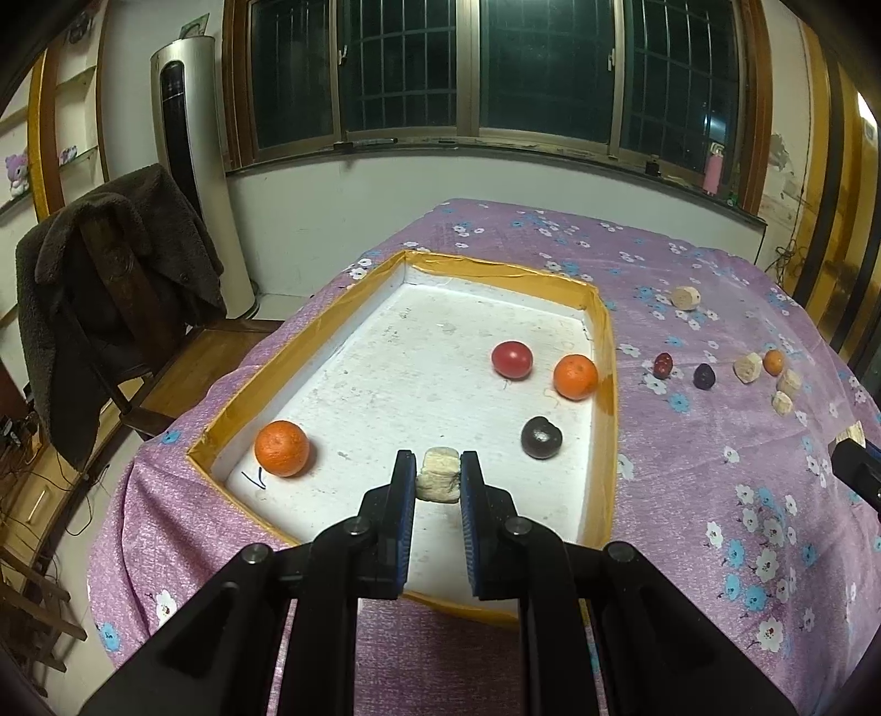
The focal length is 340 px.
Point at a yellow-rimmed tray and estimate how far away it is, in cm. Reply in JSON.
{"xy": [392, 369], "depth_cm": 26.9}
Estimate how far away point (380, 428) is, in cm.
22.4
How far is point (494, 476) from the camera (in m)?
0.197
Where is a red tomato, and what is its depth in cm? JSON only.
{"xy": [512, 359], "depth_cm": 24.8}
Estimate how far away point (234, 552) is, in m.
0.146
